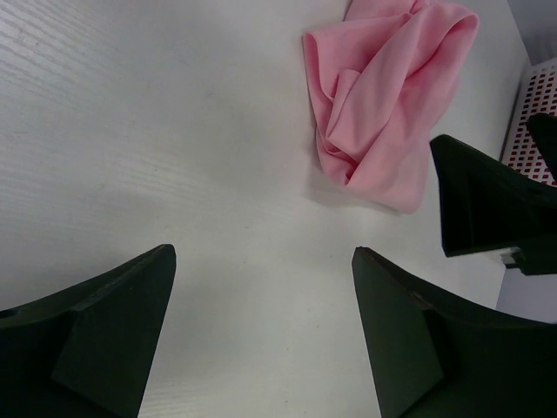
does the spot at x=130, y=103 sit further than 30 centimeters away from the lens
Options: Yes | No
No
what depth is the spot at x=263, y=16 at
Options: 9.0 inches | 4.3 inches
9.0 inches
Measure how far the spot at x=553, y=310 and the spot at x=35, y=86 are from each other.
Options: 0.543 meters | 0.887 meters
0.887 meters
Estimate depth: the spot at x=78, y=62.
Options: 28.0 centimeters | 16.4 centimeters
16.4 centimeters
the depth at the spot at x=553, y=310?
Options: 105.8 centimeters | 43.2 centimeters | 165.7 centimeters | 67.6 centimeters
67.6 centimeters
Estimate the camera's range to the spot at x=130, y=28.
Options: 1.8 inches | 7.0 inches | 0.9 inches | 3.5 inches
7.0 inches
